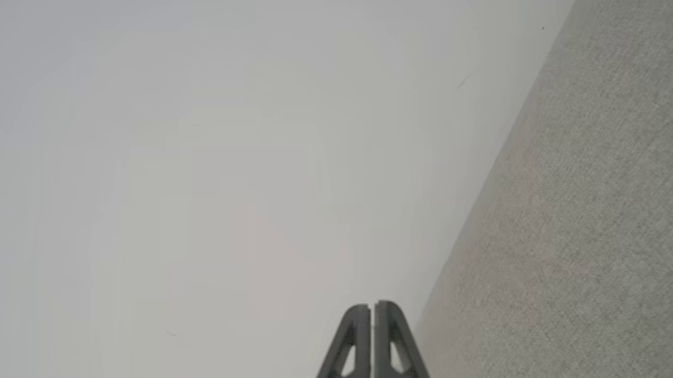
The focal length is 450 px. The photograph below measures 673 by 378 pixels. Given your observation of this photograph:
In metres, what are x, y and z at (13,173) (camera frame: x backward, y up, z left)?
(-0.533, 0.017, 0.372)

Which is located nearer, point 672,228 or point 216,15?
point 672,228

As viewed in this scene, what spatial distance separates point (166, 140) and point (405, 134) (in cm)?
28.5

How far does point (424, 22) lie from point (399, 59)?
0.163 feet

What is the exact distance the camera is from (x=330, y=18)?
20.00 inches

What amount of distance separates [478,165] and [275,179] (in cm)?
26.7

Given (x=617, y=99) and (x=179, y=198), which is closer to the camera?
(x=617, y=99)

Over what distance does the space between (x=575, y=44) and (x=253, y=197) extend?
393 millimetres

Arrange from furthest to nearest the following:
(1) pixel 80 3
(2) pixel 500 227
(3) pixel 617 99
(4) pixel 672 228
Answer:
(1) pixel 80 3, (2) pixel 500 227, (3) pixel 617 99, (4) pixel 672 228

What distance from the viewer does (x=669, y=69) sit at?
21.2 cm

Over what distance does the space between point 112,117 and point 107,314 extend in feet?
0.93

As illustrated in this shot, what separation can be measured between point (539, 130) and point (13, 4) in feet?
1.66

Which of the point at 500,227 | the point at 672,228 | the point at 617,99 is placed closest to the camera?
the point at 672,228

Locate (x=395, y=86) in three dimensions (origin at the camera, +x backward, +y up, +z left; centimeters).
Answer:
(-54.0, 12.1, -7.0)

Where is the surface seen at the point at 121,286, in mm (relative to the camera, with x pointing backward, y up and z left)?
(-611, -132, 292)

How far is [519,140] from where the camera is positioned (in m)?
0.36

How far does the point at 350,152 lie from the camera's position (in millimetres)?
562

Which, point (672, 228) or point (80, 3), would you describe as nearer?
point (672, 228)

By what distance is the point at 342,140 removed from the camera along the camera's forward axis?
0.56 m

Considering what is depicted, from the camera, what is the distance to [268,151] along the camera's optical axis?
55.6 cm

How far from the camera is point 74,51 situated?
19.34 inches

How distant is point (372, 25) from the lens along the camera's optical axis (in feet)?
1.70

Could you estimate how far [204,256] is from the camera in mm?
605
